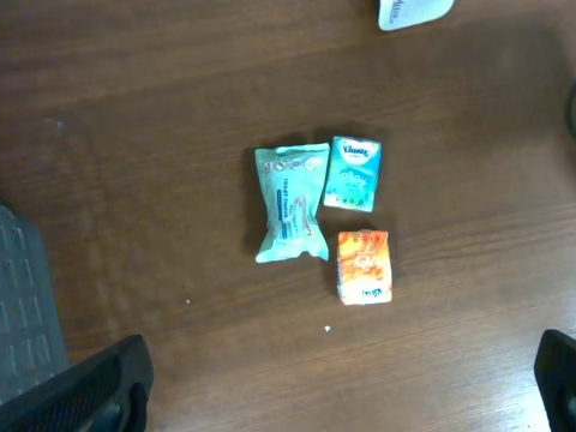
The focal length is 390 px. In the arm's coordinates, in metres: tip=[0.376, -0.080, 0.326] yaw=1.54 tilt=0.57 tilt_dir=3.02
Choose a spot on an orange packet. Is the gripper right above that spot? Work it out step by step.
Orange packet: at (365, 288)
Going straight down, the gripper lands at: (329, 281)
Offset right in the picture ≈ 0.037 m
Offset up in the picture ≈ -0.006 m
Picture right, in the arm's axes = (cos(yaw), sin(yaw)) = (cos(1.54), sin(1.54)) = (0.031, 1.000)
Picture up, in the arm's axes = (-sin(yaw), cos(yaw)) = (-1.000, 0.031)
Move = offset right × picture right + offset up × picture up = 0.037 × (0.031, 1.000) + (-0.006) × (-1.000, 0.031) = (0.007, 0.037) m
Goal = tip + move = (0.376, -0.080) + (0.007, 0.037) = (0.383, -0.043) m
Distance to move = √(0.007² + 0.037²) = 0.038 m
Lined up (within 0.02 m)? 0.038 ≥ 0.02, so no
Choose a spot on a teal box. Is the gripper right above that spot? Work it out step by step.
Teal box: at (354, 156)
Going straight down, the gripper lands at: (329, 281)
Offset right in the picture ≈ 0.025 m
Offset up in the picture ≈ 0.131 m
Picture right, in the arm's axes = (cos(yaw), sin(yaw)) = (cos(1.54), sin(1.54)) = (0.031, 1.000)
Picture up, in the arm's axes = (-sin(yaw), cos(yaw)) = (-1.000, 0.031)
Move = offset right × picture right + offset up × picture up = 0.025 × (0.031, 1.000) + 0.131 × (-1.000, 0.031) = (-0.130, 0.029) m
Goal = tip + move = (0.376, -0.080) + (-0.130, 0.029) = (0.246, -0.051) m
Distance to move = √((-0.130)² + 0.029²) = 0.133 m
Lined up (within 0.02 m)? 0.133 ≥ 0.02, so no
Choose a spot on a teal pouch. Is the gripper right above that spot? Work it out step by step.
Teal pouch: at (291, 166)
Going straight down, the gripper lands at: (329, 281)
Offset right in the picture ≈ -0.041 m
Offset up in the picture ≈ 0.117 m
Picture right, in the arm's axes = (cos(yaw), sin(yaw)) = (cos(1.54), sin(1.54)) = (0.031, 1.000)
Picture up, in the arm's axes = (-sin(yaw), cos(yaw)) = (-1.000, 0.031)
Move = offset right × picture right + offset up × picture up = -0.041 × (0.031, 1.000) + 0.117 × (-1.000, 0.031) = (-0.118, -0.037) m
Goal = tip + move = (0.376, -0.080) + (-0.118, -0.037) = (0.258, -0.117) m
Distance to move = √((-0.118)² + (-0.037)²) = 0.124 m
Lined up (within 0.02 m)? 0.124 ≥ 0.02, so no
